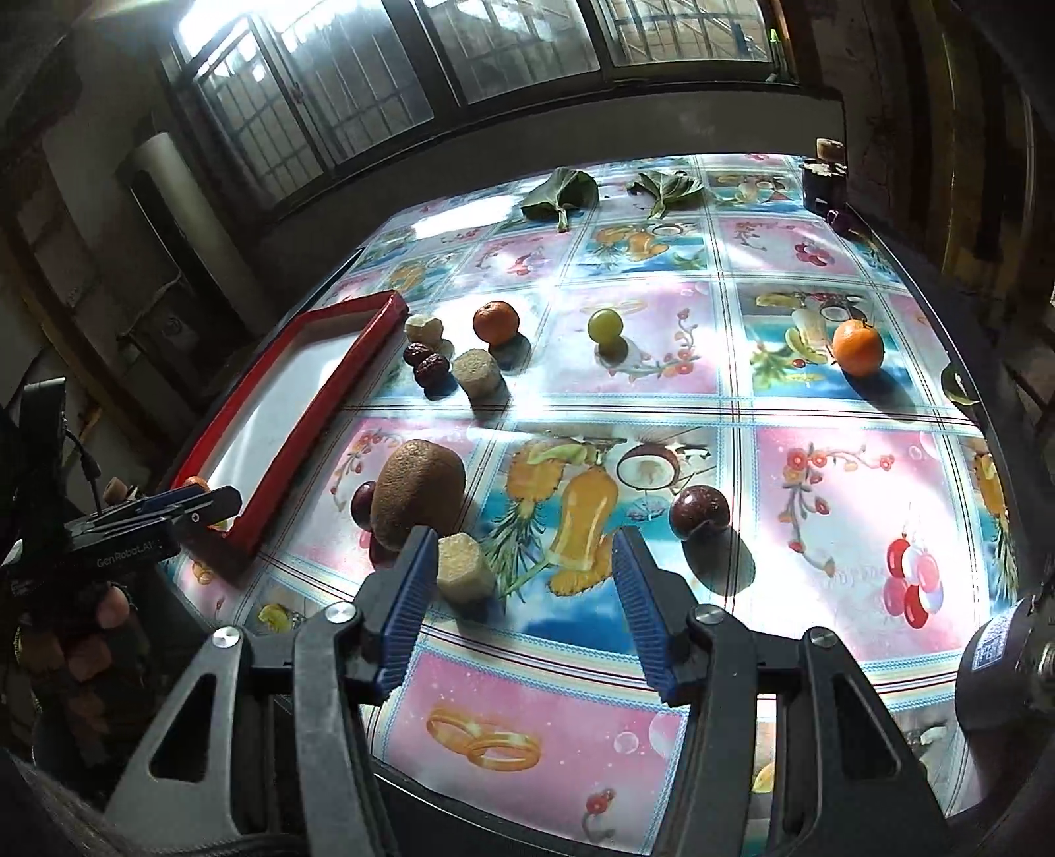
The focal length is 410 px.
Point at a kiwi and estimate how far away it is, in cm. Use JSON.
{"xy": [419, 489], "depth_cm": 19.7}
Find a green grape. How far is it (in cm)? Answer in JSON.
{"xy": [606, 325], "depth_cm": 26.6}
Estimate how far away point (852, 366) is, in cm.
17.9
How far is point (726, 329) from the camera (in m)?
0.249
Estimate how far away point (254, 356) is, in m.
0.518
